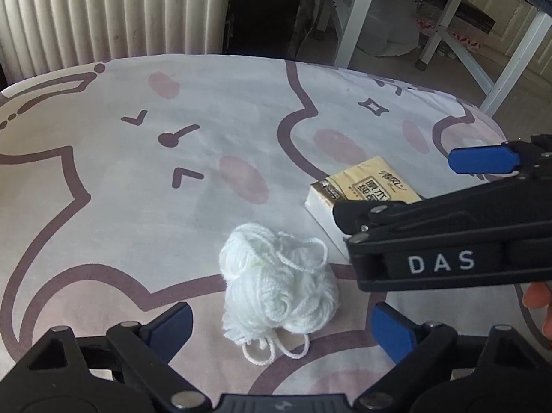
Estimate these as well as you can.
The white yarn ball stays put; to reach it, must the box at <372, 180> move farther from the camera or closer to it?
closer
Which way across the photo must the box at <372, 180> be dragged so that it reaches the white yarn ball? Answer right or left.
left
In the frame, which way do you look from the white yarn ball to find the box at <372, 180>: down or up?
up
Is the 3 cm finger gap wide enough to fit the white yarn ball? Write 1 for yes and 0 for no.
0
